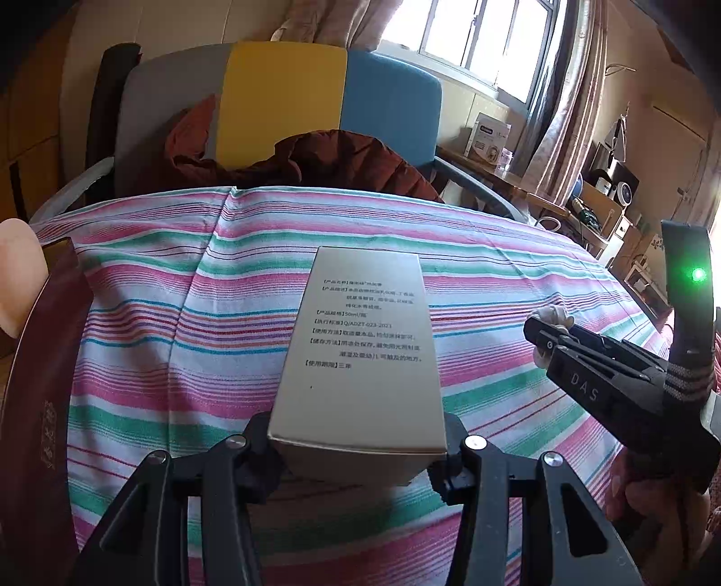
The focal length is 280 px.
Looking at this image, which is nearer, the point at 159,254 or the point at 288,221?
the point at 159,254

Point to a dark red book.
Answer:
[41,383]

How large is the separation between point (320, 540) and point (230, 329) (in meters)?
0.12

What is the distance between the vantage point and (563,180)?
3.717 feet

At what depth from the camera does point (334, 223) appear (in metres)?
0.28

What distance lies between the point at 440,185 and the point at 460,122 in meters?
0.37

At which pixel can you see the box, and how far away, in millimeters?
[360, 342], 92 millimeters

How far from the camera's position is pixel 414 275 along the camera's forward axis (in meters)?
0.12

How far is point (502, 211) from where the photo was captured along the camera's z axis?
636 mm

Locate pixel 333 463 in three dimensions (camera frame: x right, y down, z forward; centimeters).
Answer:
(-0.6, 4.7, 7.8)

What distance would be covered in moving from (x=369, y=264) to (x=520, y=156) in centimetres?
174.6

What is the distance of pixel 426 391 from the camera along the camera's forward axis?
0.269 feet

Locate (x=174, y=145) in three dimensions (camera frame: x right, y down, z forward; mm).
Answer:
(-426, -399, 460)

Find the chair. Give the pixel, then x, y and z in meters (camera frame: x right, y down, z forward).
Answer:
(289, 103), at (-0.193, -0.627, 0.630)

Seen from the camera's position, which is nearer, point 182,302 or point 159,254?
point 182,302

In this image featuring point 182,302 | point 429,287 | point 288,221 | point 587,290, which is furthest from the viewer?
point 587,290

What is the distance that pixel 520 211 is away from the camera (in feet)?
3.07

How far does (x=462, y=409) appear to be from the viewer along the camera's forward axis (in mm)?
144

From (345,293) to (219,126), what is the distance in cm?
83.2

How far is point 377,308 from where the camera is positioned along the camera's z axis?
10.2 cm
